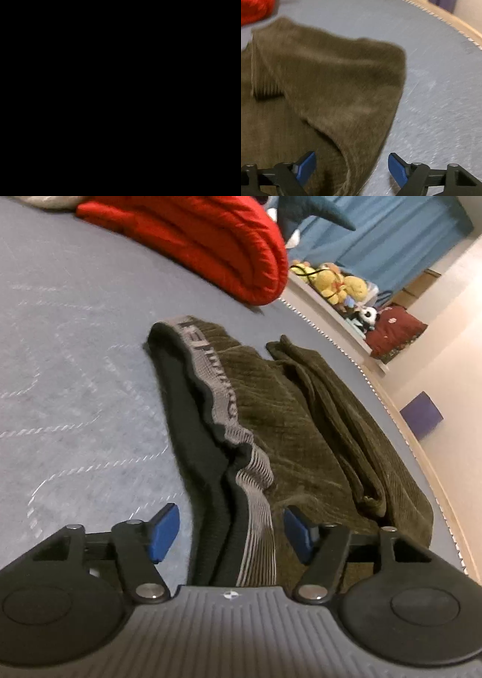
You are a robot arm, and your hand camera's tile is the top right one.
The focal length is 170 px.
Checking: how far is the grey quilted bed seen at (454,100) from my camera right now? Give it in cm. 31.5 cm
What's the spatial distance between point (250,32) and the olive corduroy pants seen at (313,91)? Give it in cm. 52.9 cm
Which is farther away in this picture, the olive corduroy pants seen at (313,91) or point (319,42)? point (319,42)
